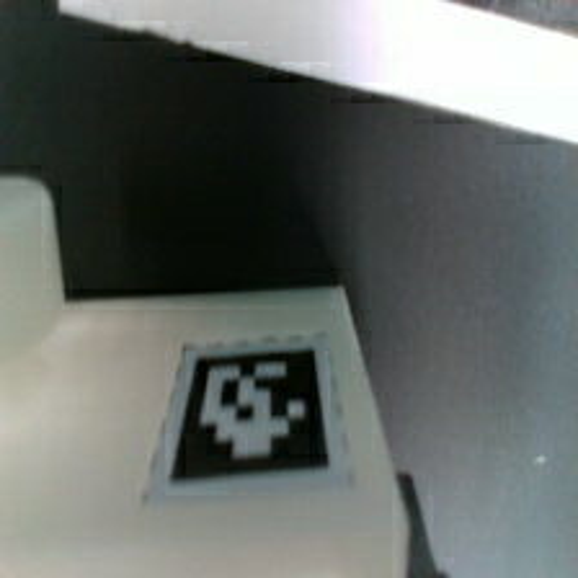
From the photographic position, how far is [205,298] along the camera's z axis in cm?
8.9

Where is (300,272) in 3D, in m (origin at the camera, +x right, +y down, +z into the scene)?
(0.002, -0.002, 0.090)

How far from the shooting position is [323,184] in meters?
0.087

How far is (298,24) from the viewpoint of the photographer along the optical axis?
80 mm

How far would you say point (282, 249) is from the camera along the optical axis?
0.293 feet

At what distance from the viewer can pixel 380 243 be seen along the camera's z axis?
8.9 centimetres

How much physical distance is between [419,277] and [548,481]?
0.154 feet

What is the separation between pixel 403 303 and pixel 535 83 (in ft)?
0.121

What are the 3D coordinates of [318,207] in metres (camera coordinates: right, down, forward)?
(0.006, -0.009, 0.088)

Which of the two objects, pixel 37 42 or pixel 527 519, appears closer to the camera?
pixel 37 42

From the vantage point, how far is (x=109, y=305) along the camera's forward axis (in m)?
0.088

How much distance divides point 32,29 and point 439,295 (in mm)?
90

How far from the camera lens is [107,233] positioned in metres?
0.088

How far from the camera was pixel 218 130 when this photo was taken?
8.5cm

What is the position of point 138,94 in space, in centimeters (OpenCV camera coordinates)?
(-3.1, -2.2, 8.3)

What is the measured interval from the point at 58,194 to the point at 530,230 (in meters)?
0.102

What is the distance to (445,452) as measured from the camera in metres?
0.099

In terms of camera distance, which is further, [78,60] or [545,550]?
[545,550]

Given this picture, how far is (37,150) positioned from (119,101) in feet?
0.061
